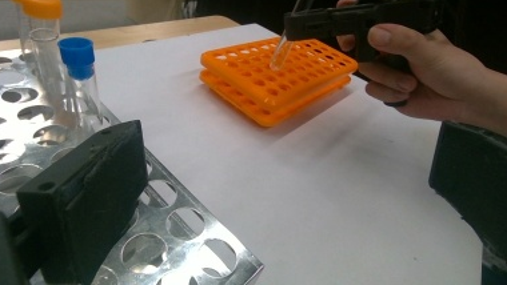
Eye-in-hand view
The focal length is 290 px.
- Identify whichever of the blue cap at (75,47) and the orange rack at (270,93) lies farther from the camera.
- the orange rack
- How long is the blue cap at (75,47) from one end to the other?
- 2.2 cm
